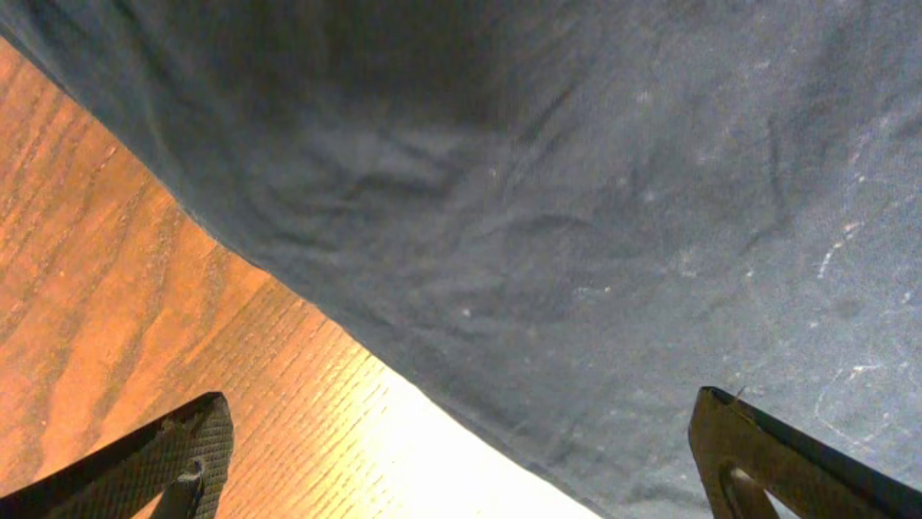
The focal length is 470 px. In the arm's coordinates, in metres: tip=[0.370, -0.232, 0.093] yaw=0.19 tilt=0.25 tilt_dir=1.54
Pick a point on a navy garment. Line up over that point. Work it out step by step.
Navy garment: at (581, 192)
Where the gripper would land: (445, 300)
Error right in the picture ~ 0.052 m
Error up in the picture ~ 0.043 m
Picture right, in the arm's axes = (cos(yaw), sin(yaw)) = (cos(0.19), sin(0.19)) = (0.982, 0.189)
Picture up, in the arm's axes = (-sin(yaw), cos(yaw)) = (-0.189, 0.982)
Move = error right * picture right + error up * picture up = 0.052 * (0.982, 0.189) + 0.043 * (-0.189, 0.982) = (0.043, 0.052) m
New position = tip + move = (0.370, -0.232) + (0.043, 0.052) = (0.413, -0.180) m
Distance to move = sqrt(0.043**2 + 0.052**2) = 0.067 m
Lined up before the move (within 0.02 m)? 0.067 >= 0.02, so no
